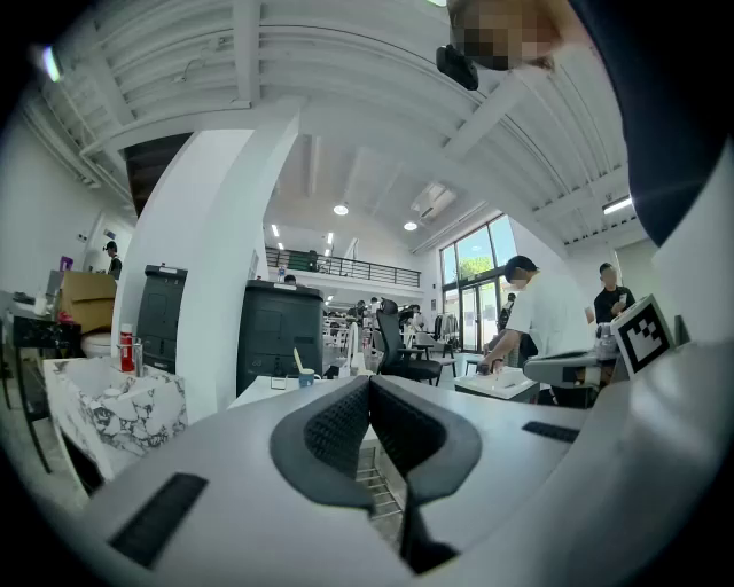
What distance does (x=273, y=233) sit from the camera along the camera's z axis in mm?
5894

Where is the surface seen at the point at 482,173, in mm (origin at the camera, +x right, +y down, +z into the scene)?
(1287, -1352, 1502)

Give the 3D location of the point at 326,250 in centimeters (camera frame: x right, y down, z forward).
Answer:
(-163.6, -173.2, 667.7)

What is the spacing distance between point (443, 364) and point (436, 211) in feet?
18.730

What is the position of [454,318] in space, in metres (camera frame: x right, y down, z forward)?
(3.101, 0.864, 5.751)

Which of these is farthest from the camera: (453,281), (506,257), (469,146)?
(453,281)

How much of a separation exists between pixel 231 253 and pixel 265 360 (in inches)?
23.78

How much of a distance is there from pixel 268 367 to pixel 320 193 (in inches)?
252.65

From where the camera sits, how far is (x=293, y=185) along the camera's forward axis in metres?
5.265

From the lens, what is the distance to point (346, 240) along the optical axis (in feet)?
22.068

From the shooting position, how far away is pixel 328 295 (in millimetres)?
6611

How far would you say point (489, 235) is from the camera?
488.1cm

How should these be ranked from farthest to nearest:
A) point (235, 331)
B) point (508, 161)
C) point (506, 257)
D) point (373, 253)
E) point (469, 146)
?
1. point (373, 253)
2. point (506, 257)
3. point (508, 161)
4. point (469, 146)
5. point (235, 331)

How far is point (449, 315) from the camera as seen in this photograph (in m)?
5.772

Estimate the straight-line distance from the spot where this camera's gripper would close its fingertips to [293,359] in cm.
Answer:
99.9

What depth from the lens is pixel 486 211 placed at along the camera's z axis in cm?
444.2

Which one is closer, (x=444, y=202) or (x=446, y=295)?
(x=444, y=202)

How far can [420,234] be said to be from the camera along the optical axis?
7.095 m

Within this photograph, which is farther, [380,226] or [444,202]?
[380,226]

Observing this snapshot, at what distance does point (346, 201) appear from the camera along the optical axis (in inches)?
235.97

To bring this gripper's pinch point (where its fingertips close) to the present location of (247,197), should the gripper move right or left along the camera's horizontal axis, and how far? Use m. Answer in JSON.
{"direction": "left", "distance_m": 0.613}

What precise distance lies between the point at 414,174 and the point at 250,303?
5.674 meters

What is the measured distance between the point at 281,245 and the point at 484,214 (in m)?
7.176

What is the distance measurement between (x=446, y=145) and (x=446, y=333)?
549.2 cm

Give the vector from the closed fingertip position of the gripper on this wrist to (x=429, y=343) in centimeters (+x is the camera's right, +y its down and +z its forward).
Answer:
(80.5, 59.6, 204.3)

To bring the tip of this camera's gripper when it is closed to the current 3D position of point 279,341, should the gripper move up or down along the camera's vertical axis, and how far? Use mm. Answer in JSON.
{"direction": "down", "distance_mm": 221}

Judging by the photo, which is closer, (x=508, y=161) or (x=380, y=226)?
(x=508, y=161)
